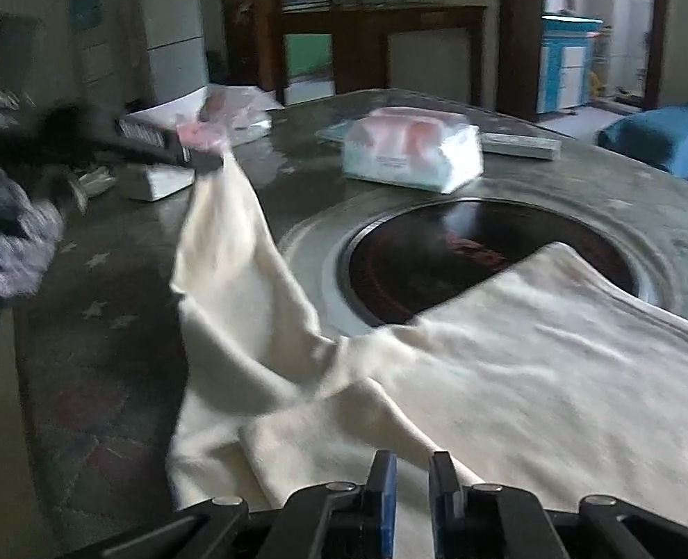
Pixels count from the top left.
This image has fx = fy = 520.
For point (671, 366) versus point (433, 69), the deeper object is point (433, 69).
In camera coordinates, point (416, 388) has a depth of twenty-seven centimetres.
Looking through the camera, point (617, 417) is about twenty-three centimetres away.
